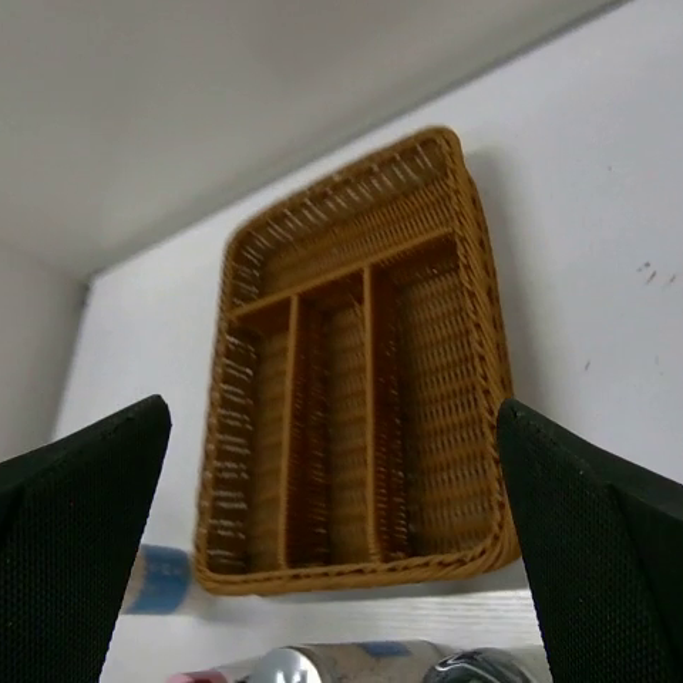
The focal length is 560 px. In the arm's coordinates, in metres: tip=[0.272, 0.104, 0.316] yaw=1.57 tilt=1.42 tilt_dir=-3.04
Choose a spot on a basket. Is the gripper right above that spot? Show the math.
Basket: at (350, 475)
Spot straight below the gripper: (619, 553)
Gap right in the picture ~ -0.202 m
Gap up in the picture ~ 0.081 m
Picture right, in the arm's axes = (cos(yaw), sin(yaw)) = (cos(1.57), sin(1.57)) = (0.001, 1.000)
Picture up, in the arm's axes = (-sin(yaw), cos(yaw)) = (-1.000, 0.001)
Move = gap right * picture right + gap up * picture up = -0.202 * (0.001, 1.000) + 0.081 * (-1.000, 0.001) = (-0.081, -0.202) m
Goal = tip + move = (0.272, 0.104) + (-0.081, -0.202) = (0.191, -0.098) m
Distance to move = sqrt((-0.081)**2 + (-0.202)**2) = 0.218 m
Lined up (within 0.02 m)? 0.218 >= 0.02, so no
